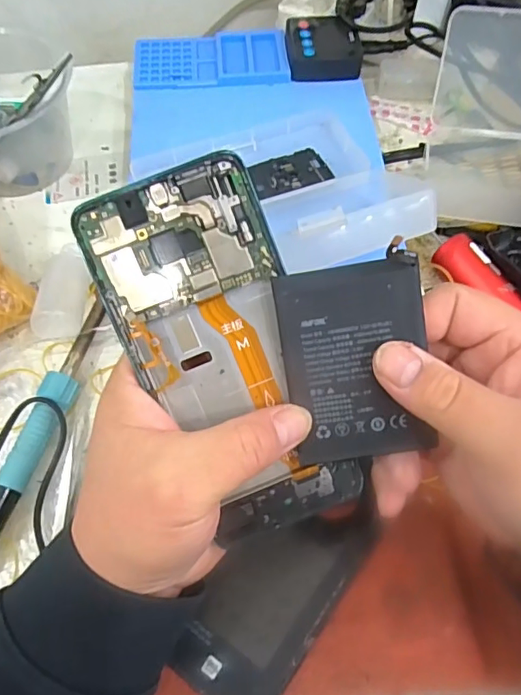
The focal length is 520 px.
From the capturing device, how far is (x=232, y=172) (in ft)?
0.710

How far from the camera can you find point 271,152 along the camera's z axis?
45.7 centimetres

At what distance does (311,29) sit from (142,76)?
17.0 centimetres

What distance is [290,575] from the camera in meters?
0.294

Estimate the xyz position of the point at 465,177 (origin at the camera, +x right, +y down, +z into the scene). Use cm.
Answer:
(18.2, -15.1, 46.6)

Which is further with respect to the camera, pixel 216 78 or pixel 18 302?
pixel 216 78

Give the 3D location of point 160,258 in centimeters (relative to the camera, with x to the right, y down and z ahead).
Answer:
(-4.1, -3.7, 21.9)

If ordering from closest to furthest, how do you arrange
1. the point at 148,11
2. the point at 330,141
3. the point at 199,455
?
the point at 199,455 < the point at 330,141 < the point at 148,11

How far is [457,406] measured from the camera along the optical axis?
200 millimetres

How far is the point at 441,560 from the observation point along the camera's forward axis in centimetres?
29.5

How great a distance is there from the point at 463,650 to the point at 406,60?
0.508 m

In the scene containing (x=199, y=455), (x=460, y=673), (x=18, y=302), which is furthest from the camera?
(x=18, y=302)

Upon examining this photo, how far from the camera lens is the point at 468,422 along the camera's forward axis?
0.648 ft

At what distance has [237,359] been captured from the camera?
9.06 inches

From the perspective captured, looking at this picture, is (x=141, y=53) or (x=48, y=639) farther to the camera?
(x=141, y=53)

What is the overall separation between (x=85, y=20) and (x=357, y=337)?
602 mm

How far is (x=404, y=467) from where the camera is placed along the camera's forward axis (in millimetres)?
229

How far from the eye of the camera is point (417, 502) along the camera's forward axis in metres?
0.306

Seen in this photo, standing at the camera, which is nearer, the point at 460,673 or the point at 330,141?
the point at 460,673

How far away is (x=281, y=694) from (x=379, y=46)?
0.551 m

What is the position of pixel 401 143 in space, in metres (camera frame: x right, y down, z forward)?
(0.135, -0.196, 0.505)

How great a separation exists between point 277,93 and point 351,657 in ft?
1.531

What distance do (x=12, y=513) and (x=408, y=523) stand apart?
246mm
